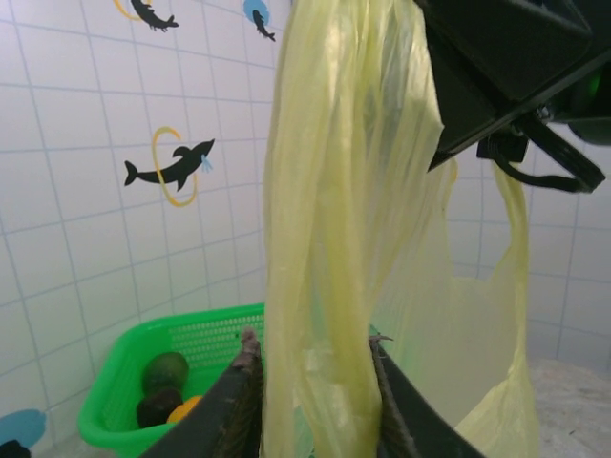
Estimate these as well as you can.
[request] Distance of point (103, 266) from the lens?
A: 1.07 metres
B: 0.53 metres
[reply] B
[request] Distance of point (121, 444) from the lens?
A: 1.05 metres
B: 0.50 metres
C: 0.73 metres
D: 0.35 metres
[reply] D
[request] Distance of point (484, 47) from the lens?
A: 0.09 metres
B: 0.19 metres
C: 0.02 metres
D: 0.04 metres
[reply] A
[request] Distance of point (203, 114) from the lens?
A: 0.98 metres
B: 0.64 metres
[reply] B
